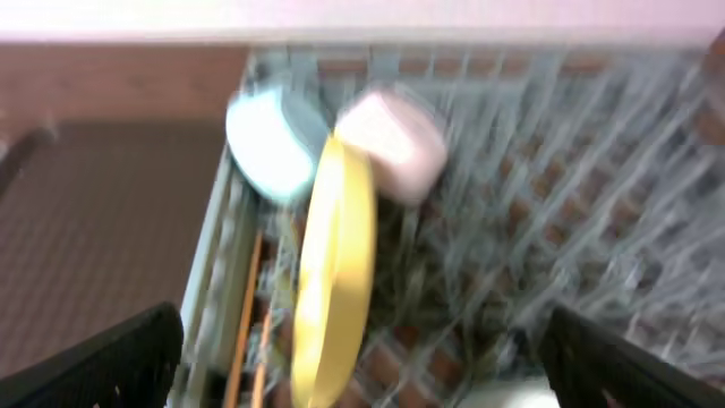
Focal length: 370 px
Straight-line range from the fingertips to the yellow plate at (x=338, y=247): 0.086 metres.
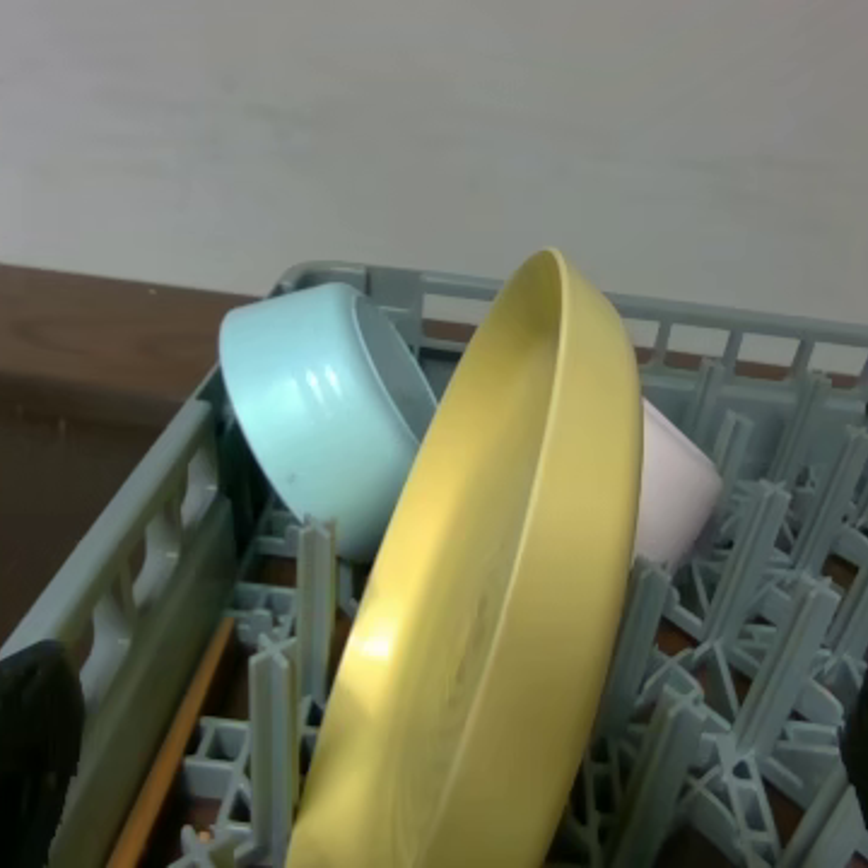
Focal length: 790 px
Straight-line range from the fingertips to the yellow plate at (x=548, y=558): 0.025 metres.
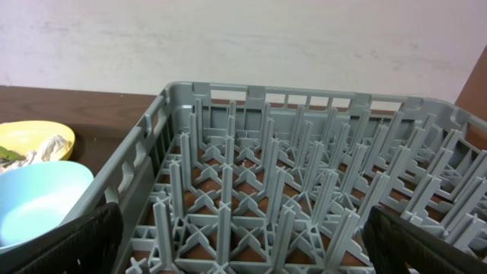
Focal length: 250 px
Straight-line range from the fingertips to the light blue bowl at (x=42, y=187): 0.306 metres.
